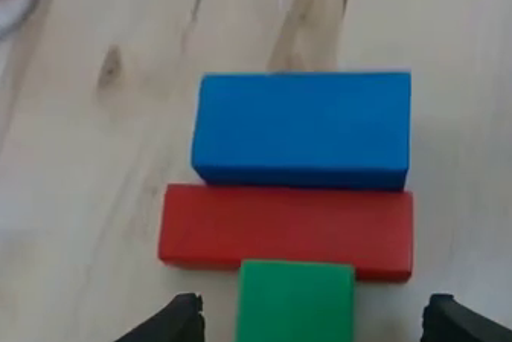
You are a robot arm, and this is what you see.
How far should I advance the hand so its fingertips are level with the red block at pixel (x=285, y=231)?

3.6 cm or so.

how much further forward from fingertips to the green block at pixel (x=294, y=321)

1.2 cm in the pointing direction.

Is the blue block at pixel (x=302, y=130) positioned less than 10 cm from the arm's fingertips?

yes

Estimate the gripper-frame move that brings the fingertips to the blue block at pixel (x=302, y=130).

It's 0.1 cm to the left, 3.5 cm up and 3.9 cm forward.

